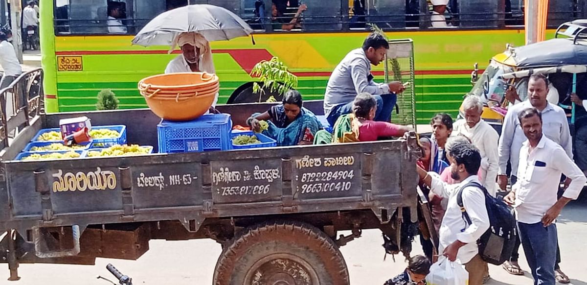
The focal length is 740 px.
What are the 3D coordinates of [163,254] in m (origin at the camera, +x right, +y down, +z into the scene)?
(-1.27, 1.09, 7.23)

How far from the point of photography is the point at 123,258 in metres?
5.16

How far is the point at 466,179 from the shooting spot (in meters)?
4.76

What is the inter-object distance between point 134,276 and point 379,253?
234 centimetres

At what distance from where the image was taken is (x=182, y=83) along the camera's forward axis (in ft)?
19.1

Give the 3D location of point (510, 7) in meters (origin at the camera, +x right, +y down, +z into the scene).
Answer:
(3.20, -1.99, 10.91)

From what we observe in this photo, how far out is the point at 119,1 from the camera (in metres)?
10.8

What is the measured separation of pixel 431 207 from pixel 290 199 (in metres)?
1.14

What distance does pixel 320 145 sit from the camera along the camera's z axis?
4938 millimetres

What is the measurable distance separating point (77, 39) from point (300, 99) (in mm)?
5993

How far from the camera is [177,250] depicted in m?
7.31

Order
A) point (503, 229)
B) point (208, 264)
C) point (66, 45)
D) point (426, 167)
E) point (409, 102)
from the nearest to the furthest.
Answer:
point (503, 229) → point (426, 167) → point (208, 264) → point (409, 102) → point (66, 45)

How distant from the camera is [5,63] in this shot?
43.7 ft

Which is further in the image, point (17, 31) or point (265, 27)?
point (17, 31)

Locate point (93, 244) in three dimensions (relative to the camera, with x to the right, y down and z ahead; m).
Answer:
(-1.39, 0.71, 5.16)

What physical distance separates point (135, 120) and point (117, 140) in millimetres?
625

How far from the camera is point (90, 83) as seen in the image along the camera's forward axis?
10.9 metres

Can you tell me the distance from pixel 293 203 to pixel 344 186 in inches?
14.3

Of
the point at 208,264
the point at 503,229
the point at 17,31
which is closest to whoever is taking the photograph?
the point at 503,229

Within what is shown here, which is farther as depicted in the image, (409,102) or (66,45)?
(66,45)

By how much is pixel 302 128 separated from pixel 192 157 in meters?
1.15

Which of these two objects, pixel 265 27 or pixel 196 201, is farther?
pixel 265 27

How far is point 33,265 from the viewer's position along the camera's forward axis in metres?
6.91
